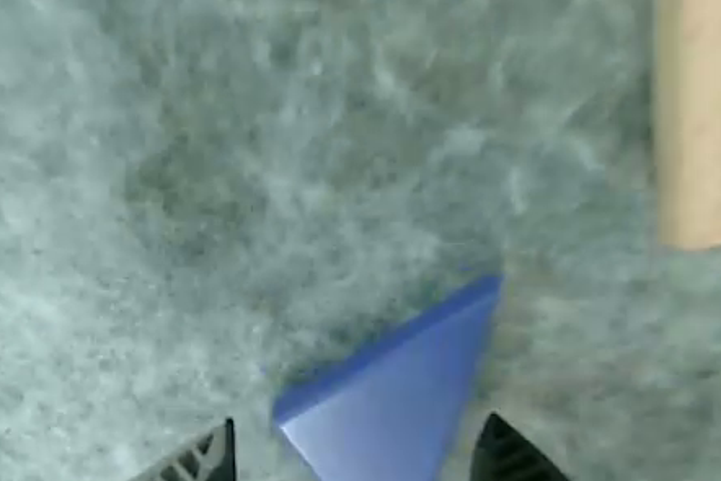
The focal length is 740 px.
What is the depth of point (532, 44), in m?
0.11
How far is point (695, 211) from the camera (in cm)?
11.5
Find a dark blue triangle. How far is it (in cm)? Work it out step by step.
Position in the image: (387, 423)
Edges: (307, 378), (455, 429)
Size in pixels = sqrt((455 - 307)^2 + (429 - 378)^2) = 157 px
Actual size ≈ 2.8 cm
Depth = focal length * actual size / size in pixels = 740 * 2.8 / 157 = 13.2 cm
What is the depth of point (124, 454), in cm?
14.2
